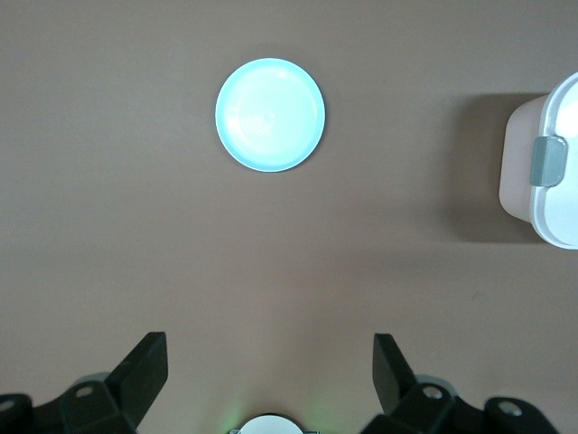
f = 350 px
distance from camera to the surface at 46,333 in m? Digits only. Answer: 0.695
distance from camera to the surface at 535,223 in m? Digits only. Answer: 0.478
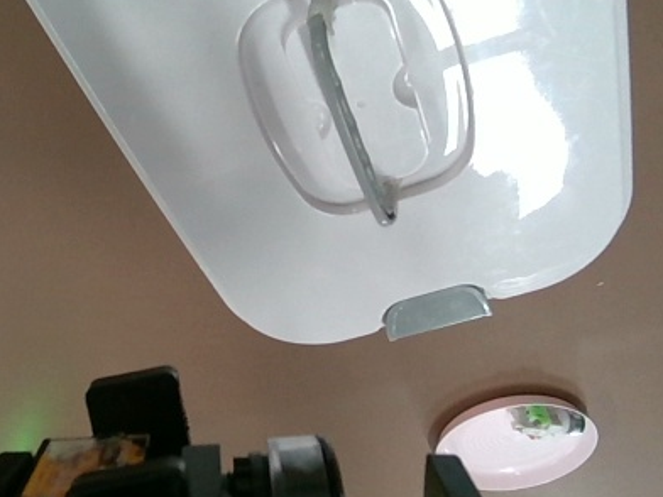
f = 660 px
distance from camera to the surface at 197,387 in m? Digits only. Answer: 0.694
distance from camera to the surface at 491,254 in m? Digits only. Answer: 0.380
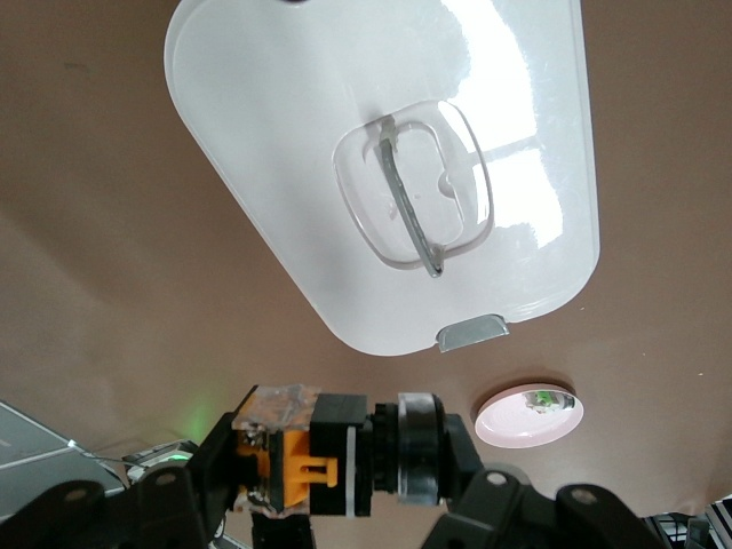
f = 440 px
distance from camera to the surface at 514,404 in m? Digits only. Answer: 0.728
distance from camera to the surface at 452,468 in m? Digits only. Answer: 0.130
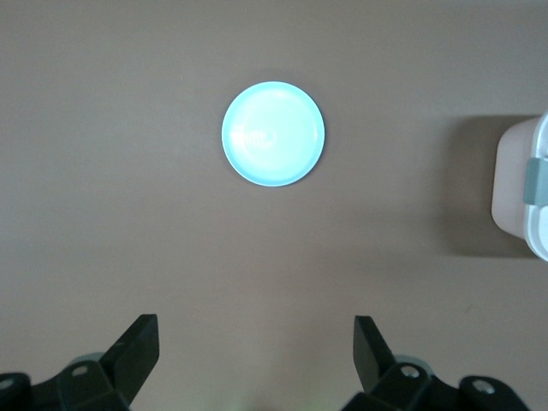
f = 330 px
distance from camera to the surface at 460,361 in m? Digits only. Answer: 0.647
distance from camera to the surface at 36,142 in m? Digits only. Answer: 0.645
